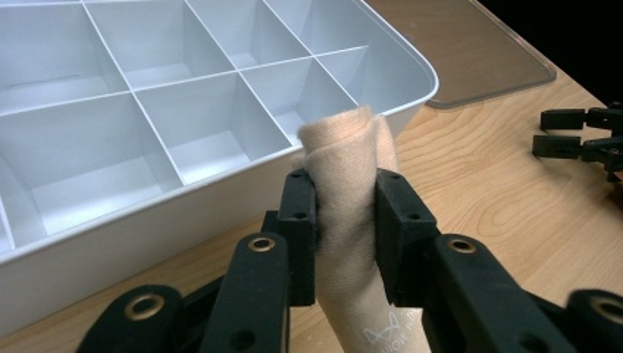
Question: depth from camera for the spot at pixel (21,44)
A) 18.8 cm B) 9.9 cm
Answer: A

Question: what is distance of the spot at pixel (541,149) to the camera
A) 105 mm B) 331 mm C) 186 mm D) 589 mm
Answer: B

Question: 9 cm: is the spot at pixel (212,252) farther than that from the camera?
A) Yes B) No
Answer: A

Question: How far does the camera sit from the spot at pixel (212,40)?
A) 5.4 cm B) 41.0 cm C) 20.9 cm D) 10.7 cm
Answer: C

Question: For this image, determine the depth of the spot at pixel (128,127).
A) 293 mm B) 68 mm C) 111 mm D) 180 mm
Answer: D

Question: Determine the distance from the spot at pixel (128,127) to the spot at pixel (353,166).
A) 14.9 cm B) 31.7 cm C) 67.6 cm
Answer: A

